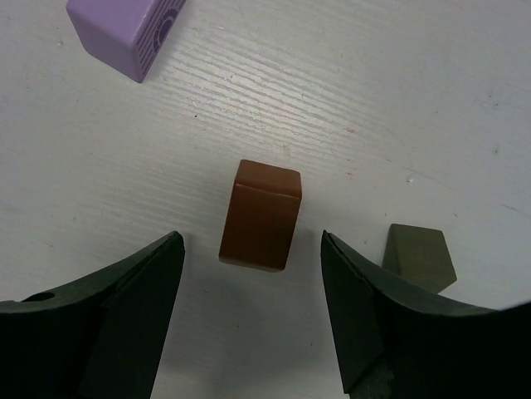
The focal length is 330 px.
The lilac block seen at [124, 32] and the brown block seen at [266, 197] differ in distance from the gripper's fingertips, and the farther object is the lilac block.
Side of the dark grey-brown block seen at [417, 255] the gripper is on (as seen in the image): left
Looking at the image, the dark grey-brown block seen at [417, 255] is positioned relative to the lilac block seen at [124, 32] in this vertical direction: down.
